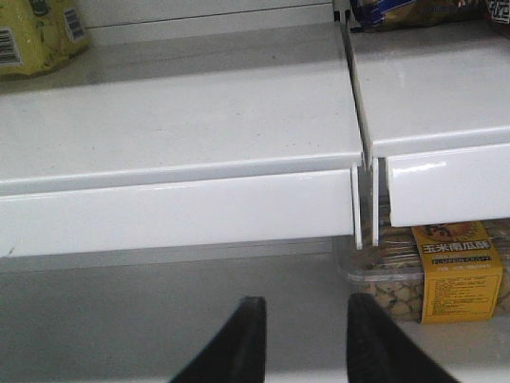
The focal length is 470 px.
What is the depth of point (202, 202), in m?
0.205
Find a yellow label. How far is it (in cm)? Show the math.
Position in the image: (461, 260)
Edge pixels: (425, 275), (501, 268)
Apparent size = √((501 - 425)² + (275 - 268)²) = 76 px
True size ≈ 7.1 cm
Distance from the camera = focal length · true size / apparent size = 470 · 7.1 / 76 = 43.9 cm
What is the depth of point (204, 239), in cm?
21.1
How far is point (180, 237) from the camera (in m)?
0.211
